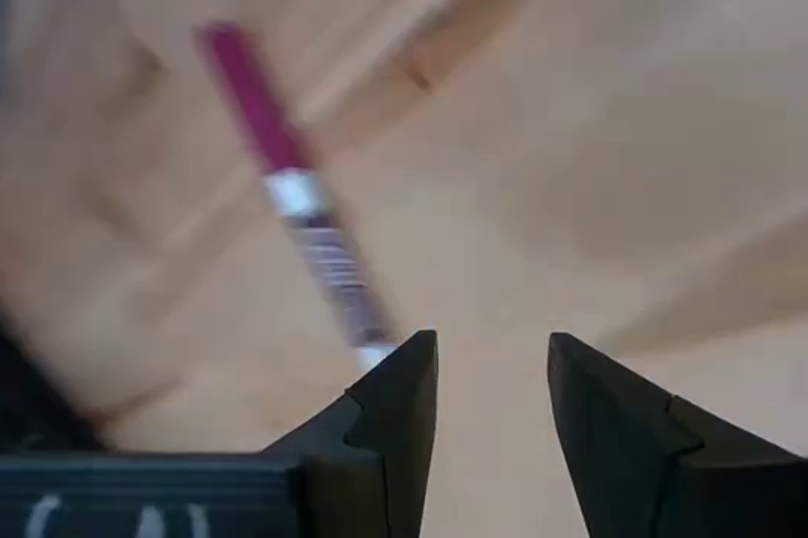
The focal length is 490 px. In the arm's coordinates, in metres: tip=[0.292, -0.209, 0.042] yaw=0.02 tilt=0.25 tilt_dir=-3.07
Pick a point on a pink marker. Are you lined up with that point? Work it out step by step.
Pink marker: pixel (294, 187)
Going straight down, the gripper lands at: (524, 286)
Error right in the image ≈ -0.076 m
Error up in the image ≈ 0.027 m
Image right, in the arm's axes = (cos(yaw), sin(yaw)) = (cos(0.02), sin(0.02)) = (1.000, 0.020)
Image up, in the arm's axes = (-sin(yaw), cos(yaw)) = (-0.020, 1.000)
Move = error right × image right + error up × image up = -0.076 × (1.000, 0.020) + 0.027 × (-0.020, 1.000) = (-0.077, 0.025) m
Target = tip + move = (0.292, -0.209) + (-0.077, 0.025) = (0.215, -0.184) m
Length of the move = √((-0.077)² + 0.025²) = 0.081 m
Lined up (within 0.02 m)? 0.081 ≥ 0.02, so no
